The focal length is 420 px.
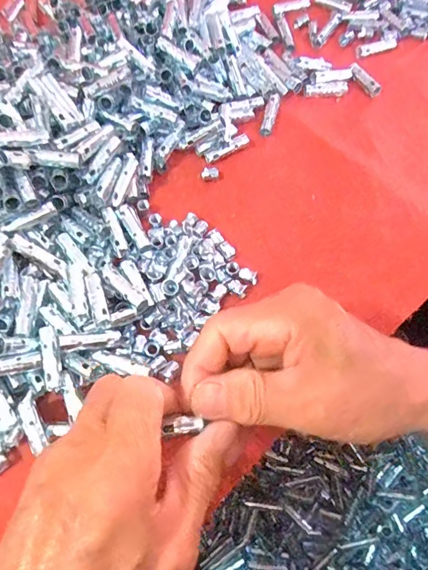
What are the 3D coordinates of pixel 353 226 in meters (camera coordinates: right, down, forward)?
(0.108, -0.046, 0.321)

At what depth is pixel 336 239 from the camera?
320 mm

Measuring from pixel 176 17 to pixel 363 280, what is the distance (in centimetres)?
27.7

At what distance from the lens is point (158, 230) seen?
313 millimetres

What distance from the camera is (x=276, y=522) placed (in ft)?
1.420

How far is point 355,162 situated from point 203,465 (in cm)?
26.7

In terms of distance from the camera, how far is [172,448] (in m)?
0.195

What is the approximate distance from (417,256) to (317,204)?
3.34 inches

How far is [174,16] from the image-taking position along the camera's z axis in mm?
361

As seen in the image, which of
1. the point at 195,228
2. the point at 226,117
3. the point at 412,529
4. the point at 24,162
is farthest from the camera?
the point at 412,529

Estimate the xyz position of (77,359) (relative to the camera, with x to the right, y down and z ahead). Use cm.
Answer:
(-8.5, 4.7, 26.0)

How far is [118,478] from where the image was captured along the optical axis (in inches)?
6.09

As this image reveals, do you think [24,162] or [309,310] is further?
[24,162]

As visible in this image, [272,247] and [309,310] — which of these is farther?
[272,247]

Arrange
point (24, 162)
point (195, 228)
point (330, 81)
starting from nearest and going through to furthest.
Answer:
point (24, 162), point (195, 228), point (330, 81)

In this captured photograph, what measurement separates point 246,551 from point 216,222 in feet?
1.099

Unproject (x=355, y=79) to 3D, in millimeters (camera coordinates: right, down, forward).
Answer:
(132, -192, 389)

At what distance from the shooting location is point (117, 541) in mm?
151

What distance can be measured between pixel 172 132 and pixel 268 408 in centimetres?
24.3

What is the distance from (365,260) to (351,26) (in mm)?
263

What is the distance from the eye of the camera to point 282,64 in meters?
0.393

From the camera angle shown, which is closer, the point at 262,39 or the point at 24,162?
the point at 24,162

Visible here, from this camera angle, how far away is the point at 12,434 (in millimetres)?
248
